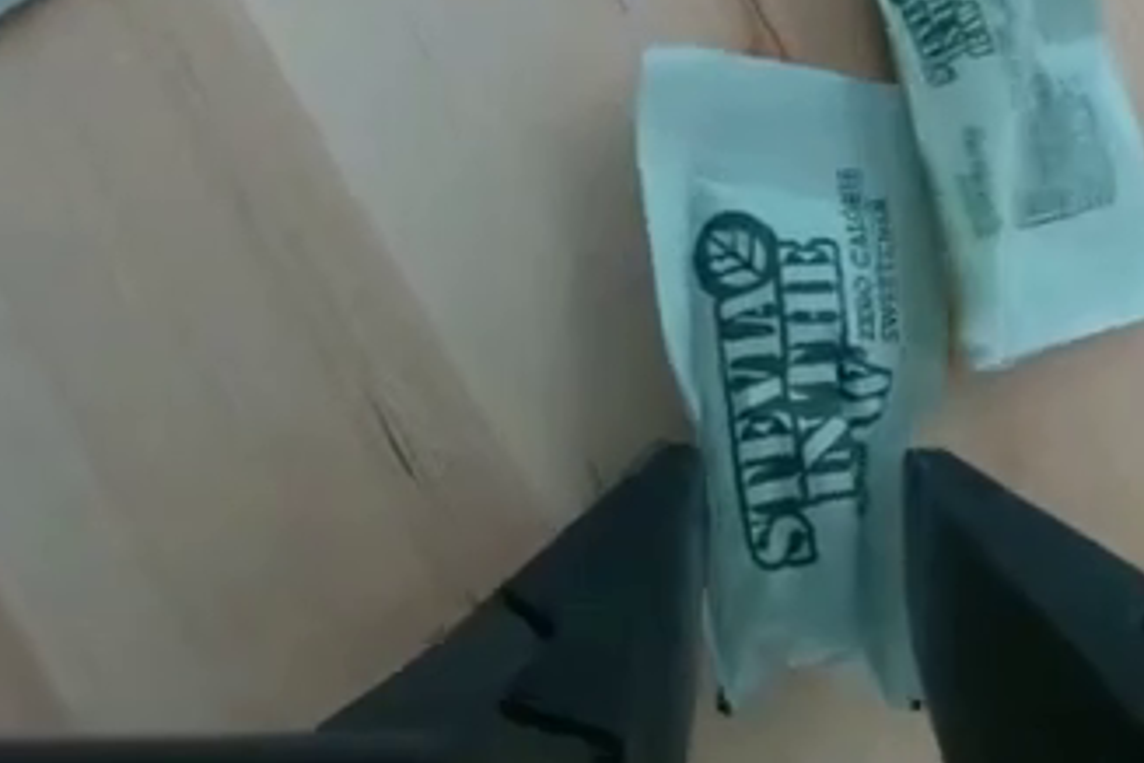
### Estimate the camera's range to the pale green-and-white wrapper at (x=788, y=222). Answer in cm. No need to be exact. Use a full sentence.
The camera is separated from the pale green-and-white wrapper at (x=788, y=222) by 11 centimetres.

